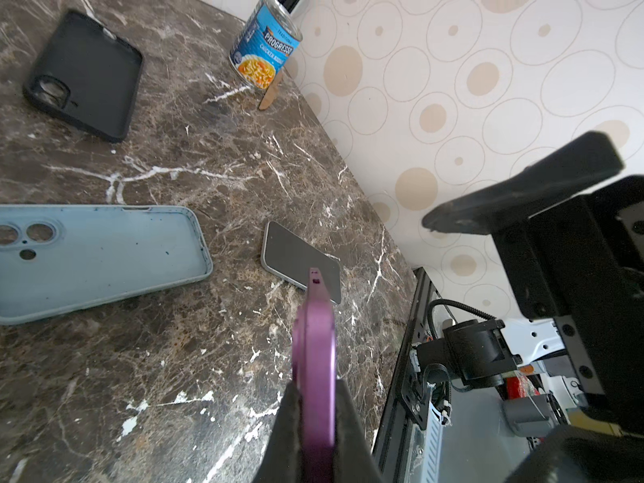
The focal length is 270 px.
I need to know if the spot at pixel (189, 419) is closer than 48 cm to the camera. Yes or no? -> yes
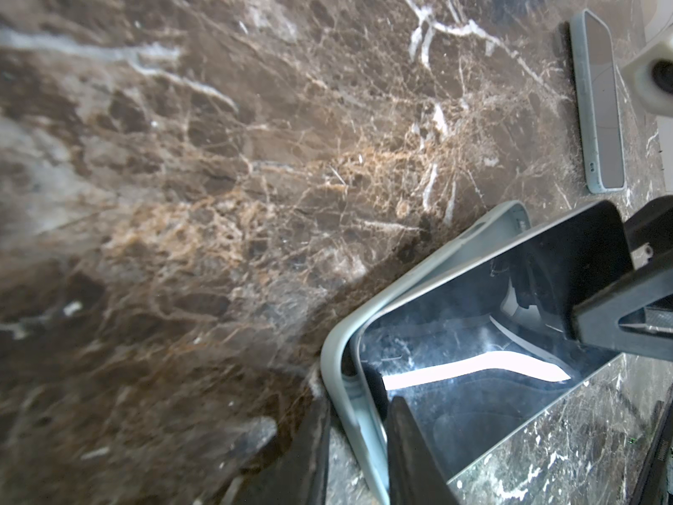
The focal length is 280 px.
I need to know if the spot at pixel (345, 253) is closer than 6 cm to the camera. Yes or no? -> no
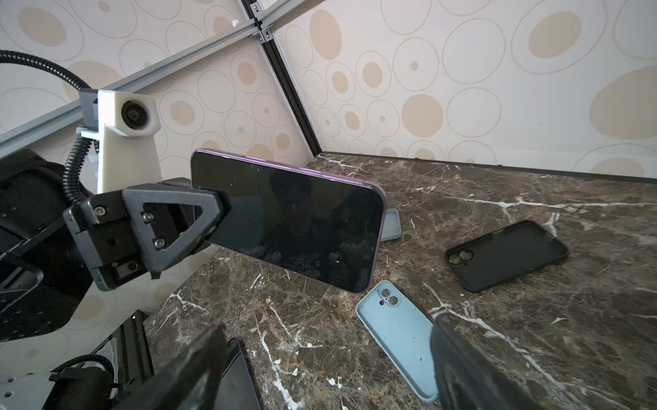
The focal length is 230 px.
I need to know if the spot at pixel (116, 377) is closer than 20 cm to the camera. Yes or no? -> no
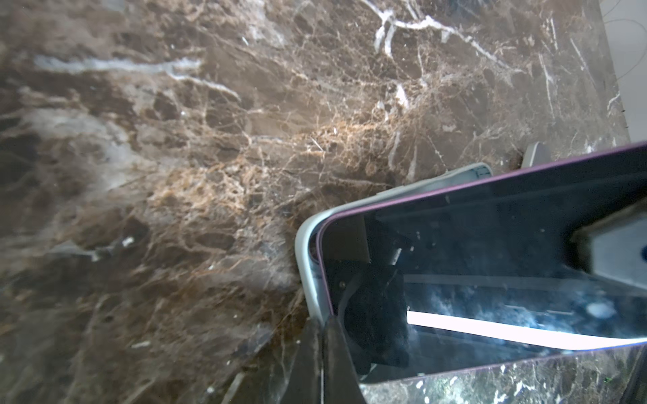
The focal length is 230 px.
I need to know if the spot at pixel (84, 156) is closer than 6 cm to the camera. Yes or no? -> no
